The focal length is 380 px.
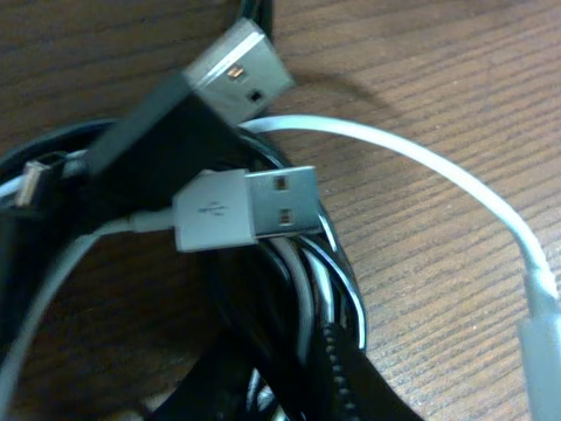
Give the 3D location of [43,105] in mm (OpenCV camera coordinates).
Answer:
(-51, -23, 82)

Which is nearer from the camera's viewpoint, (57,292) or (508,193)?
(57,292)

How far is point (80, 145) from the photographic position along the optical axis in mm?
80

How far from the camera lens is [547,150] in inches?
4.98

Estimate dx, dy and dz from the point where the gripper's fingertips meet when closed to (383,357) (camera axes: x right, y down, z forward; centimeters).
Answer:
(3.1, 1.0, 1.8)

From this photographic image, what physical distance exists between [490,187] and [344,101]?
2.27 inches

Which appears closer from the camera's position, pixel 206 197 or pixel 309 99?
pixel 206 197

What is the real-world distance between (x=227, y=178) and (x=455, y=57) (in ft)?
0.28

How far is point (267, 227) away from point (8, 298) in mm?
46

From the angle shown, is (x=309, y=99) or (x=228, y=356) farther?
(x=309, y=99)

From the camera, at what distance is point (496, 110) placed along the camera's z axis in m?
0.12

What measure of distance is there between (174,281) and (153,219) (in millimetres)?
25

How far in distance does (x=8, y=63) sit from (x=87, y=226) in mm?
40

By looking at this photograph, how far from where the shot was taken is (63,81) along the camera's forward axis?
0.08m

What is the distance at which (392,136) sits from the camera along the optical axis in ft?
0.33

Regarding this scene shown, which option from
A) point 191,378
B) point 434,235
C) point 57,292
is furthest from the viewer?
point 434,235

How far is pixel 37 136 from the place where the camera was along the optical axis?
82mm

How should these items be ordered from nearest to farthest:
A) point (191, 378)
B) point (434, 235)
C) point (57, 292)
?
point (191, 378) → point (57, 292) → point (434, 235)

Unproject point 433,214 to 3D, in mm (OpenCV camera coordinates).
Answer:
(46, 1, 115)

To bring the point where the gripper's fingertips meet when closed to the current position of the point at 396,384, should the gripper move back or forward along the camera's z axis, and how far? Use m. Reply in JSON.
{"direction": "forward", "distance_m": 0.021}

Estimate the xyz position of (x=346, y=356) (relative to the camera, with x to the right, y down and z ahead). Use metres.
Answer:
(0.013, 0.029, 0.076)

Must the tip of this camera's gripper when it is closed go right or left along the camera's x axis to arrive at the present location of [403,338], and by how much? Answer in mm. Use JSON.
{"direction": "right", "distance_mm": 38}

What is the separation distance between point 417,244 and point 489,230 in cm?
2.8

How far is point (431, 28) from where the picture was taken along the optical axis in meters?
0.11

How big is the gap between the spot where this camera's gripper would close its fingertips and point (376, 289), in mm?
34

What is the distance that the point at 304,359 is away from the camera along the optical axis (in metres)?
0.09

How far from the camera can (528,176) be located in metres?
0.12
